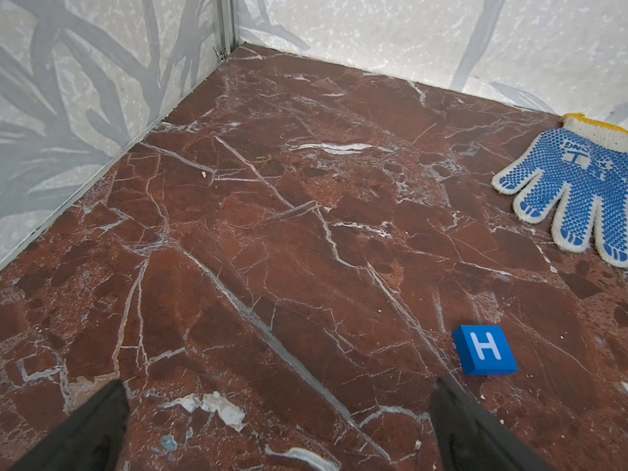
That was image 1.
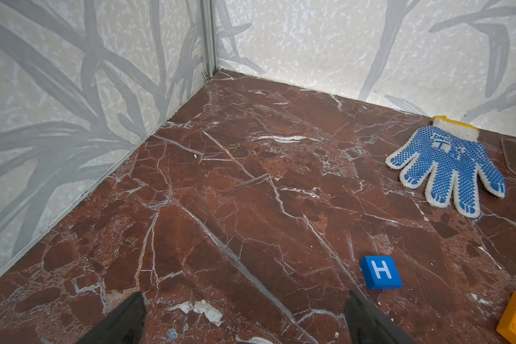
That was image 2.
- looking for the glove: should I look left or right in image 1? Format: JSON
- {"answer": "right"}
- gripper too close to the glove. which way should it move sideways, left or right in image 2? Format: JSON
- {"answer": "left"}
